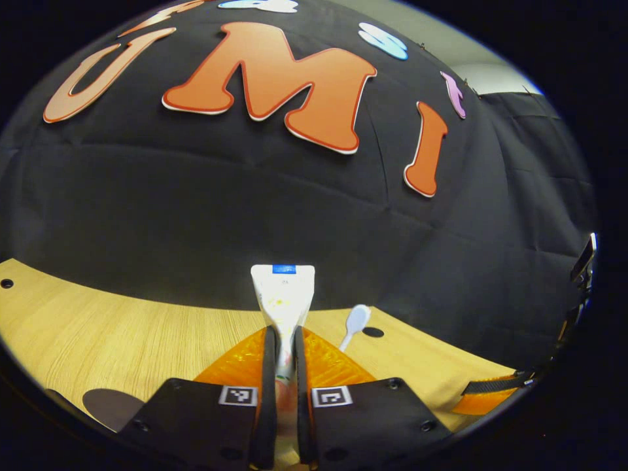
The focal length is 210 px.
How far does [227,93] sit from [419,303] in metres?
0.817

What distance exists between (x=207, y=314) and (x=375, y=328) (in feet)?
1.331

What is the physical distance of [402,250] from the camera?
549 mm

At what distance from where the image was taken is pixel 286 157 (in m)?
0.344

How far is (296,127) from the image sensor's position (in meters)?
0.330

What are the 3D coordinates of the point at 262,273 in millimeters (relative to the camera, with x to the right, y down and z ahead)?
(-41, 35, 161)

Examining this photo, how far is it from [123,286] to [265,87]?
523mm

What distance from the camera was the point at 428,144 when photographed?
0.481 meters

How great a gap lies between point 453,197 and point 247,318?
708 millimetres

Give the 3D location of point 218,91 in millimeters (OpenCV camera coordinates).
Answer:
(-149, -284, 251)

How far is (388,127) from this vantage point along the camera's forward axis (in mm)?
414

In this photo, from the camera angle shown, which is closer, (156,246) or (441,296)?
(156,246)

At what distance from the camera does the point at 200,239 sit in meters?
0.325

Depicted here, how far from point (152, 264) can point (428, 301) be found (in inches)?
30.97

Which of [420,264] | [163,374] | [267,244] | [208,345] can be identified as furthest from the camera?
[420,264]

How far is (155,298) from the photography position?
1.044 ft

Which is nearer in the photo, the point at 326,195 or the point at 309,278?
the point at 309,278

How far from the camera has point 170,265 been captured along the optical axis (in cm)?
31.3

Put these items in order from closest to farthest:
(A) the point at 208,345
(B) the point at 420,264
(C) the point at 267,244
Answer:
(A) the point at 208,345 → (C) the point at 267,244 → (B) the point at 420,264

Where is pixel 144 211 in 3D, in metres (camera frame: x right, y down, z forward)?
(-0.286, -0.050, 0.269)

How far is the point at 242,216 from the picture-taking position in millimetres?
345

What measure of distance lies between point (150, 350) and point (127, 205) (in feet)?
0.922
